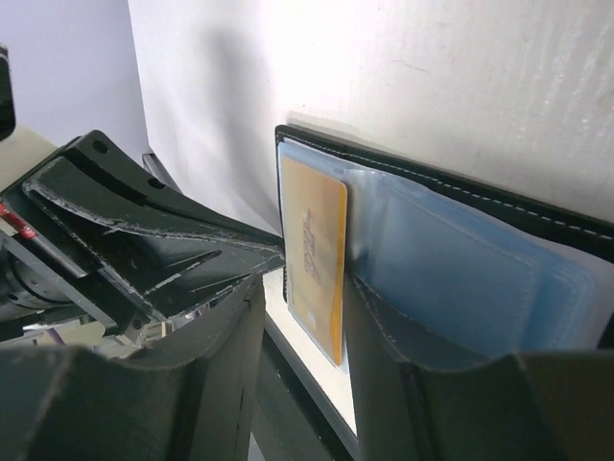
**Measured only along the gripper's pointing direction, how far away from the fingertips is the gold card at pixel (314, 199), in inches?**
1.2 inches from the fingertips.

